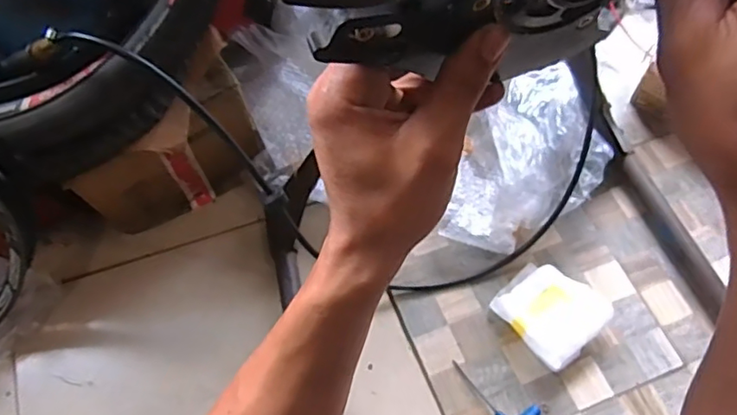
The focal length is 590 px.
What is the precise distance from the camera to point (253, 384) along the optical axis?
34.5 centimetres

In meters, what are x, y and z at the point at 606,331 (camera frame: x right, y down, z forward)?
(0.389, 0.203, 0.957)

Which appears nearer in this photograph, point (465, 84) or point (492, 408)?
point (465, 84)

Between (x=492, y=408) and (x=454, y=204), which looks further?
(x=454, y=204)

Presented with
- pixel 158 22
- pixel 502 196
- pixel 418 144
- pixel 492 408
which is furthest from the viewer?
pixel 502 196

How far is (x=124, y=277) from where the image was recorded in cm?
101.1

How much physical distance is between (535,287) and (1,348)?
0.846 metres

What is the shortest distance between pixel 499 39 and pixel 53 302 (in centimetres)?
93.4

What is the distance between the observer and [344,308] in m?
0.307

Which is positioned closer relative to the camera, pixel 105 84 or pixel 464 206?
pixel 105 84

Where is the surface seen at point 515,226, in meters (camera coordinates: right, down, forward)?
(0.251, 0.032, 0.999)

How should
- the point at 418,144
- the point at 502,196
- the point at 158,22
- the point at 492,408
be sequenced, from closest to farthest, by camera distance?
the point at 418,144 → the point at 158,22 → the point at 492,408 → the point at 502,196

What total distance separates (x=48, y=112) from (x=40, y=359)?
1.365 ft

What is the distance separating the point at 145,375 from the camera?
0.904 m

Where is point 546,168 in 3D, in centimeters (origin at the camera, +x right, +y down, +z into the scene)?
(30.7, -6.8, 101.2)

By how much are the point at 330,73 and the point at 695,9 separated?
14.4 centimetres

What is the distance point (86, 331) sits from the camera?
98.0 centimetres

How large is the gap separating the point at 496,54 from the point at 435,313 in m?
0.758

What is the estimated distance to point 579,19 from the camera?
294 millimetres

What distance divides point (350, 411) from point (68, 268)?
54.9 centimetres

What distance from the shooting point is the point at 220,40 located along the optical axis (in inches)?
35.77

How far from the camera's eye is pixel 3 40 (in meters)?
0.810

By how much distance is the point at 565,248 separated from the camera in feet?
3.449
